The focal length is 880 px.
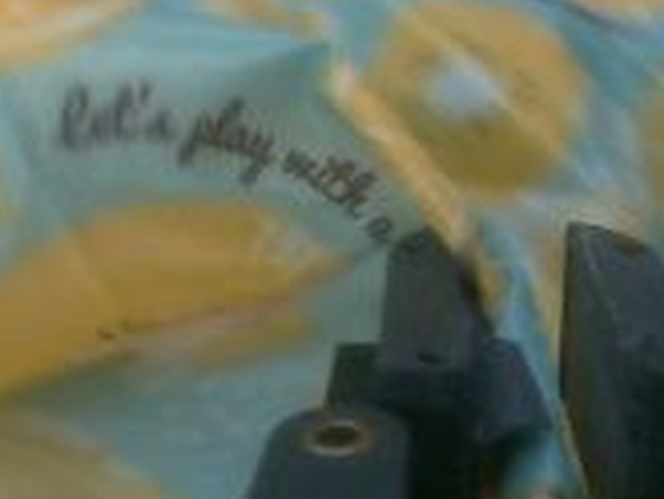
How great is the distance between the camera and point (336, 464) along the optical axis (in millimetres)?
66

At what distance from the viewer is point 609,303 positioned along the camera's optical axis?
0.083 metres

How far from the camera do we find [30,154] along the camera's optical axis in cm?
13.1

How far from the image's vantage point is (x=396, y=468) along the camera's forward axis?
0.065 m

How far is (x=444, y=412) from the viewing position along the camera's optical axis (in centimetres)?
7.4

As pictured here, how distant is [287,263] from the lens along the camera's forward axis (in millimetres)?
124

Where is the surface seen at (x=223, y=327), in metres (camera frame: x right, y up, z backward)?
(-0.015, -0.011, -0.128)

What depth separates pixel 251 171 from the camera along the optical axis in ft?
0.406

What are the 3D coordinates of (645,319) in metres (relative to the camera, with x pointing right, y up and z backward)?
(0.029, -0.007, -0.079)

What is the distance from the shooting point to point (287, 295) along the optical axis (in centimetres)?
12.6

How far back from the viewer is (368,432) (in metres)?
0.069
